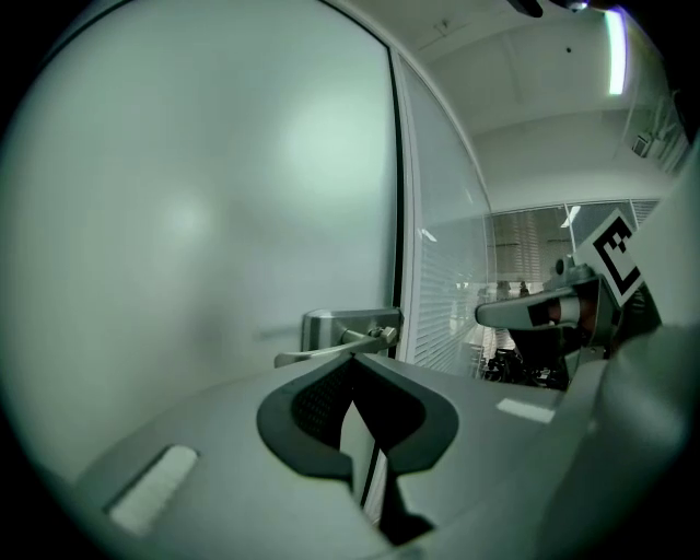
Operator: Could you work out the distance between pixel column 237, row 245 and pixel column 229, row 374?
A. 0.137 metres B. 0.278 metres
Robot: A
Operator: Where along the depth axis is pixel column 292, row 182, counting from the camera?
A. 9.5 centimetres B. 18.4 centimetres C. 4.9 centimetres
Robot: B
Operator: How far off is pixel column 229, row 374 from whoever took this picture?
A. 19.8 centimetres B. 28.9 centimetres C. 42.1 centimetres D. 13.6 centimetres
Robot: D
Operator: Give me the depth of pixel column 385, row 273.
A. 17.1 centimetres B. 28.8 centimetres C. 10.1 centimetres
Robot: B
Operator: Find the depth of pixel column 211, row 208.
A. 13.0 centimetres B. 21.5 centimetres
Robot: A
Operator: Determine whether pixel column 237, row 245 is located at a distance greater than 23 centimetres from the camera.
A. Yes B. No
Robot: B
